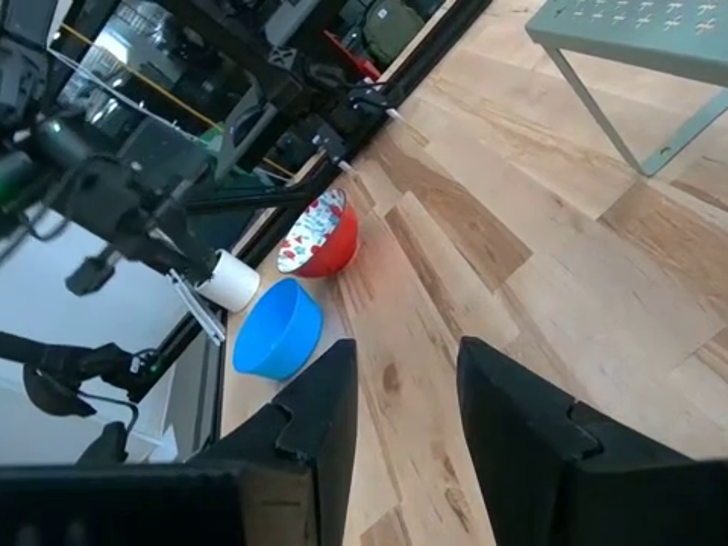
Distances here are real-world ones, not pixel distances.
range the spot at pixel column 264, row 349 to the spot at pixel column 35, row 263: 3.00m
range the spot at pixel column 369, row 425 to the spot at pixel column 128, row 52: 3.57m
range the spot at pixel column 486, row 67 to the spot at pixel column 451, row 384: 0.42m
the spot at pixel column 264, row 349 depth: 0.58m
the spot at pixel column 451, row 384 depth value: 0.36m
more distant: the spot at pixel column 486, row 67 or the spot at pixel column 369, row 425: The spot at pixel column 486, row 67
